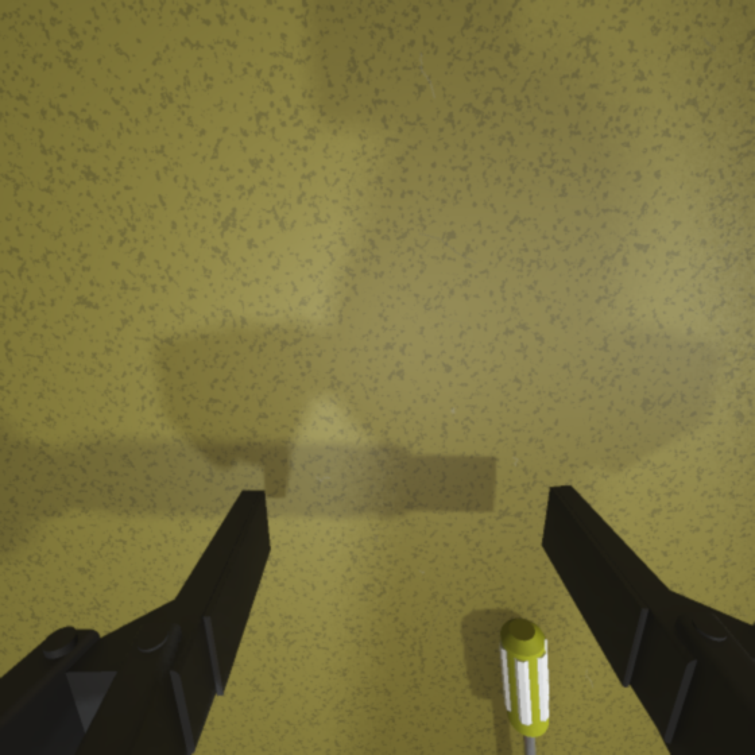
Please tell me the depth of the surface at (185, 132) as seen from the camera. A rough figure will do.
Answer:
Roughly 10 cm.
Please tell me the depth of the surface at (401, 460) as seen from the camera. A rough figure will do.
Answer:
Roughly 13 cm.
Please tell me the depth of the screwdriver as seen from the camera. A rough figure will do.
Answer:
Roughly 13 cm.
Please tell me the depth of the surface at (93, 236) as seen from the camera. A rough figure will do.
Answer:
Roughly 11 cm.
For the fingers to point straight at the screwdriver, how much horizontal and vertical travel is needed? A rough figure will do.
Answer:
Right 4 cm, down 6 cm.
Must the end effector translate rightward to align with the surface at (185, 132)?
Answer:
No.
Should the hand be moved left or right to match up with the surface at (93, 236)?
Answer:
Left.
